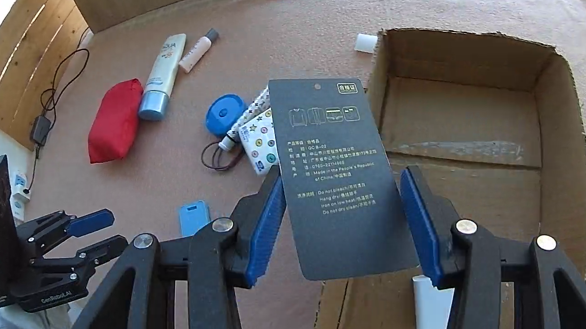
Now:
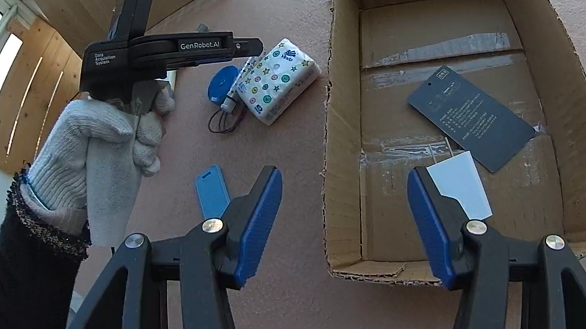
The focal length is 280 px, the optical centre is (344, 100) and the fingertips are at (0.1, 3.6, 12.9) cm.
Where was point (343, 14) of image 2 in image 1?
[375, 86]
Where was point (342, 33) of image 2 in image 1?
[369, 106]
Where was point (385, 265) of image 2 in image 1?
out of view
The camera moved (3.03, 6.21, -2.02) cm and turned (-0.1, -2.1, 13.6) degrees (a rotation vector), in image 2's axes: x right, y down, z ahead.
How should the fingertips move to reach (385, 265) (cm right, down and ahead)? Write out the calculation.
Match in image 1: out of view, so can't triangulate
Estimated depth ≈ 16.2 cm
Right of the camera ≈ 2.7 cm
Down from the camera ≈ 11.1 cm
From the fingertips = (right, down, depth) - fingertips = (2.7, 11.1, 16.2) - (0.1, 3.6, 12.9) = (2.6, 7.5, 3.3) cm
If I closed now, would that point be between the fingertips? no
